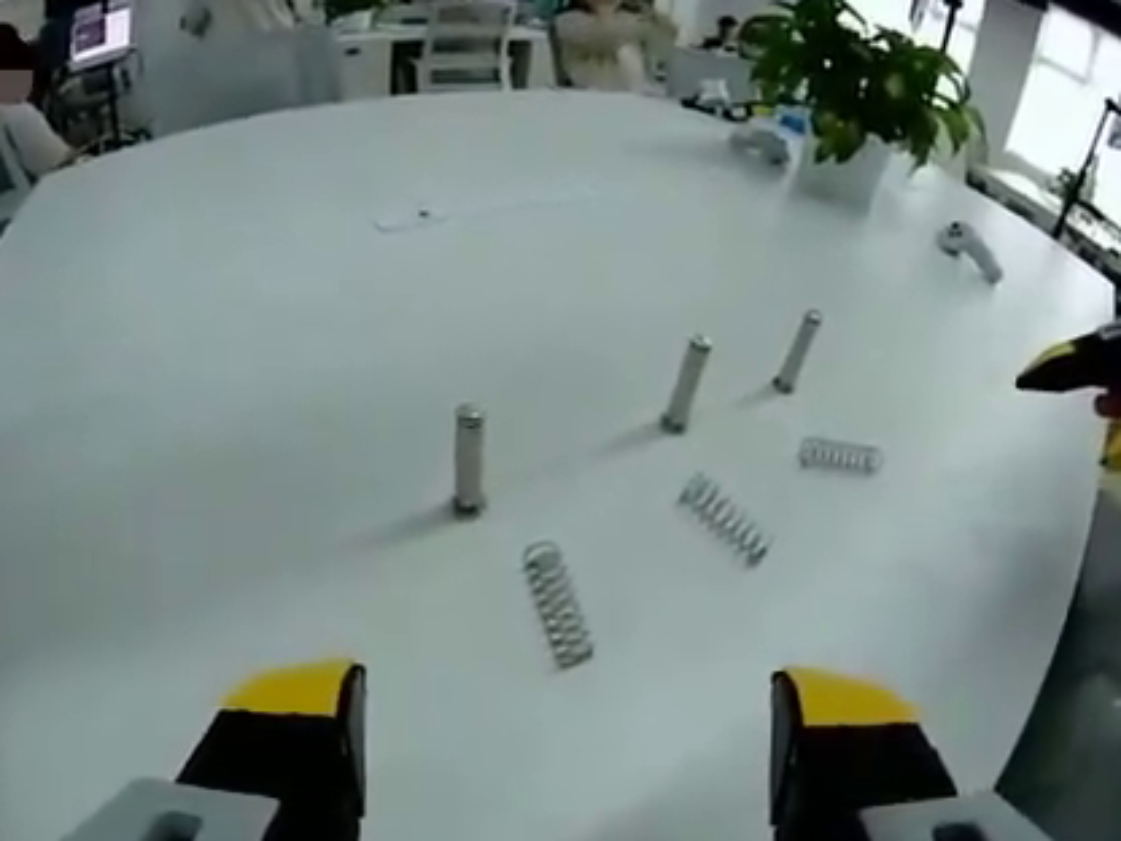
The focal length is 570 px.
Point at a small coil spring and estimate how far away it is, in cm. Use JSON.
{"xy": [720, 516], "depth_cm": 27.5}
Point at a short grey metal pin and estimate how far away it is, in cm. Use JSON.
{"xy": [470, 421], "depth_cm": 21.7}
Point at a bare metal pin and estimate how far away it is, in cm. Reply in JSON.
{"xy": [696, 349], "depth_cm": 28.4}
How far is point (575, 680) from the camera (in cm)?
20.2
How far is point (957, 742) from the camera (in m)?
0.186
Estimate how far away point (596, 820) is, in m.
0.160
